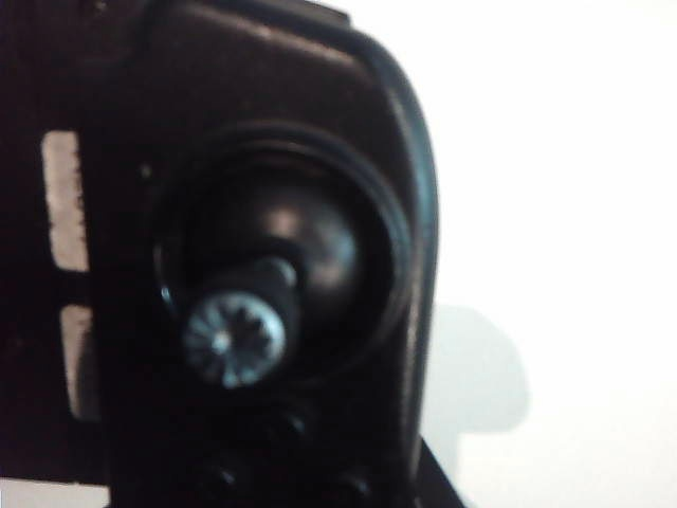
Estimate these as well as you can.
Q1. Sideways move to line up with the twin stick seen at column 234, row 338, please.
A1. Left by 0.004 metres.

